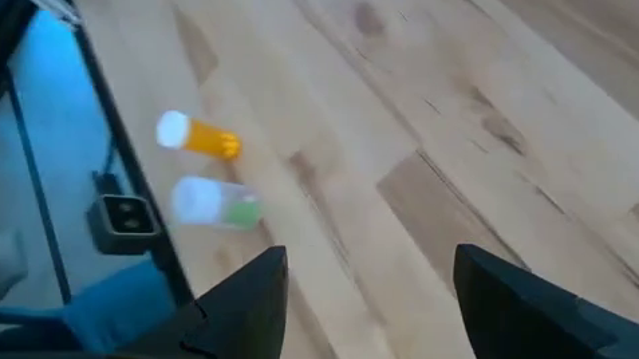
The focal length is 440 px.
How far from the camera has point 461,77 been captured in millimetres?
265

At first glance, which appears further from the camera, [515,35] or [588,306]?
[515,35]

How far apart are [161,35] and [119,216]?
194 millimetres

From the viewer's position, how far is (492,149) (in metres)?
0.249

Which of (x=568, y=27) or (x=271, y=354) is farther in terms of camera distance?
(x=568, y=27)

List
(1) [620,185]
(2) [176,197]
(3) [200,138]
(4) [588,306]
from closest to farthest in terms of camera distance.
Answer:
(4) [588,306], (1) [620,185], (2) [176,197], (3) [200,138]

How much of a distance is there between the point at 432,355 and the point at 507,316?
0.631ft

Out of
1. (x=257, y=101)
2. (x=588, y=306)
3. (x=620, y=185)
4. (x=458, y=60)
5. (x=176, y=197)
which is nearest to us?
(x=588, y=306)

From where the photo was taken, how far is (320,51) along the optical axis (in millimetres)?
327

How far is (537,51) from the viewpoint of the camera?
0.796 feet

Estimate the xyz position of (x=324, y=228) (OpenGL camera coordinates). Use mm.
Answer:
(4, -34, -303)

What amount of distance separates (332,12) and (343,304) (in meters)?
0.212

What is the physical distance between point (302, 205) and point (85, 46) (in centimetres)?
38.7

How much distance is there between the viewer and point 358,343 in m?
0.277

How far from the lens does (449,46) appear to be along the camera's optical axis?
272 mm

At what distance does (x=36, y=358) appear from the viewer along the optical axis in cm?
3.6

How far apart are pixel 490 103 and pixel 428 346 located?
0.486 feet

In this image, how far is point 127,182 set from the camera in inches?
17.02

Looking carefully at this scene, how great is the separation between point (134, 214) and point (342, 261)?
0.648 ft

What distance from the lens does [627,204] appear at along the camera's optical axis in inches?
8.24

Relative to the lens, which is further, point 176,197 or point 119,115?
point 119,115

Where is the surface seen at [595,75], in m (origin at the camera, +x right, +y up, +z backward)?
(0.147, 0.055, -0.225)

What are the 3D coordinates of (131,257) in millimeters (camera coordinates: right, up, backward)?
(-178, -75, -417)
